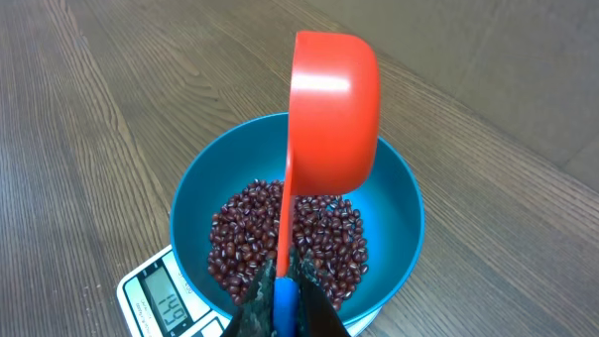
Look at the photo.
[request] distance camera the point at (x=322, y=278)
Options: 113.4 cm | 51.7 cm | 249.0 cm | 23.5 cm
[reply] 23.5 cm
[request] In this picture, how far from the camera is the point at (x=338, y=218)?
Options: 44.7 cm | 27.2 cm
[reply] 27.2 cm
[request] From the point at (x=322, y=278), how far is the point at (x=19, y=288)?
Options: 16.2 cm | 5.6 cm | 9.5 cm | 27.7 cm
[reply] 27.7 cm
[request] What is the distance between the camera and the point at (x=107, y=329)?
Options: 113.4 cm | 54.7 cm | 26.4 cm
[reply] 26.4 cm
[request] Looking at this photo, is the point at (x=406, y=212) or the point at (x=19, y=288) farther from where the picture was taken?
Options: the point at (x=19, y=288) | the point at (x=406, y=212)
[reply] the point at (x=19, y=288)
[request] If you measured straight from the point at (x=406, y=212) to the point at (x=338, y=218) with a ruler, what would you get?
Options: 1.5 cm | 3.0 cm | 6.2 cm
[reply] 6.2 cm
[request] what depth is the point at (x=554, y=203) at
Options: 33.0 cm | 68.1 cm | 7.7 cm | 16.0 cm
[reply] 33.0 cm
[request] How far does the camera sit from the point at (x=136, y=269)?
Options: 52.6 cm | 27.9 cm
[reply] 27.9 cm
